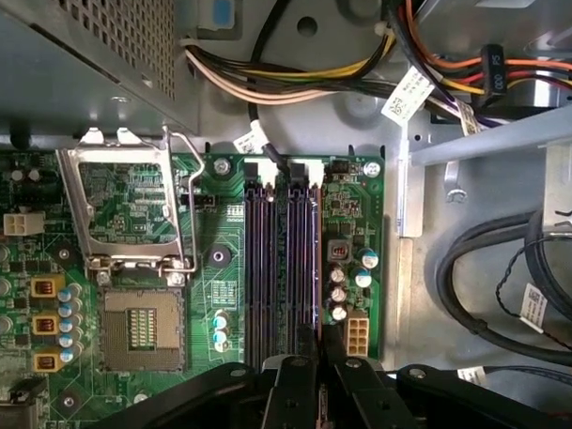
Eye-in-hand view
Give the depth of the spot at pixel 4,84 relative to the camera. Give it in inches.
3.8 inches
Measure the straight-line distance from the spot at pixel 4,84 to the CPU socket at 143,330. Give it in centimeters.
12.4 centimeters
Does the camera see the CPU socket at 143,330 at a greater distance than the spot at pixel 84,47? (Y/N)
Y
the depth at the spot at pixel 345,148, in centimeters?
18.8 centimeters
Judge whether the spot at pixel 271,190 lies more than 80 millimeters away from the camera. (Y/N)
Y
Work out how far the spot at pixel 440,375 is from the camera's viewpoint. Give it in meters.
0.103 meters
